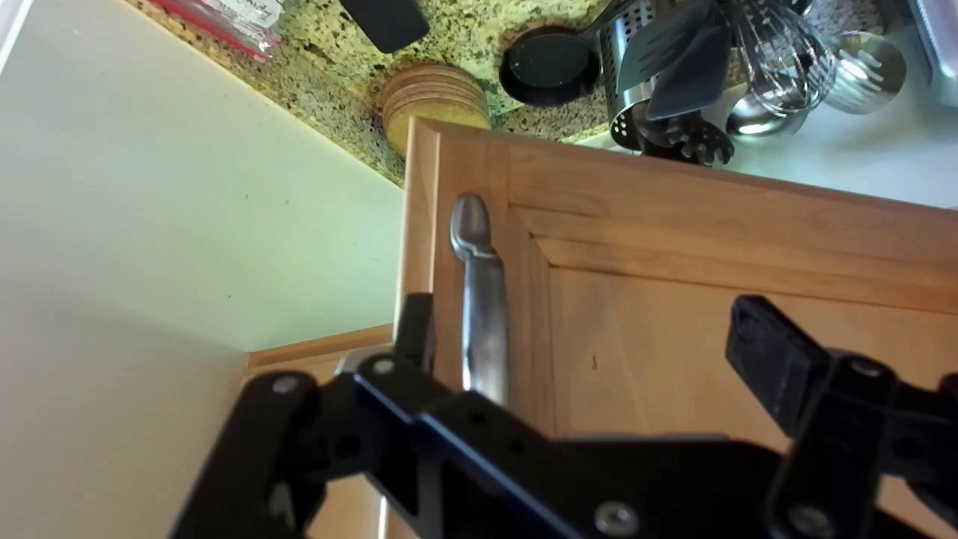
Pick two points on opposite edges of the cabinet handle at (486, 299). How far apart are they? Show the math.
True size ≈ 1.4 cm
Edges: (462, 302), (506, 298)
Size in pixels = √((506 - 462)² + (302 - 298)²) = 44 px
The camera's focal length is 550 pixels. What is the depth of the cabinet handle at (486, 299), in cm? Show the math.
Distance = focal length × true size / size in pixels = 550 × 1.4 / 44 = 17.5 cm
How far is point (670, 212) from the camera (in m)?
0.238
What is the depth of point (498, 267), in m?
0.178
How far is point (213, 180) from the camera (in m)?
0.749
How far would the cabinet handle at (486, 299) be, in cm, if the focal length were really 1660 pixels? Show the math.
Distance = focal length × true size / size in pixels = 1660 × 1.4 / 44 = 52.8 cm
